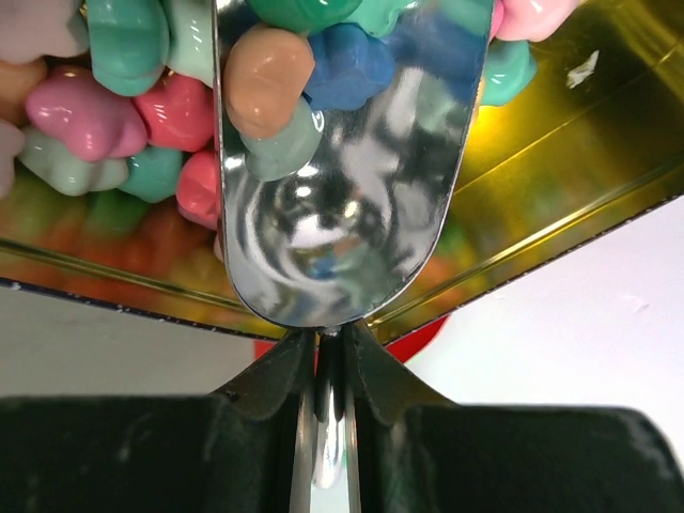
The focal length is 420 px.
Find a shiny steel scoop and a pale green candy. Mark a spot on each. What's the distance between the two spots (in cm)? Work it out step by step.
Shiny steel scoop: pixel (326, 241), depth ≈ 11.7 cm
Pale green candy: pixel (276, 157), depth ≈ 9.9 cm
Gap in the image plane ≈ 2.2 cm
Depth gap = 11.7 − 9.9 = 1.8 cm
Straight-line distance = √(gap in the image plane² + depth gap²) = √(2.2² + 1.8²) = 2.8 cm
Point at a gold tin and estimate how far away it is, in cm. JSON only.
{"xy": [563, 162], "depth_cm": 16.1}
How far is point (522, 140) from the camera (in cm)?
16.8
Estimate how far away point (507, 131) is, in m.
0.17
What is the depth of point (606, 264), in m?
0.41
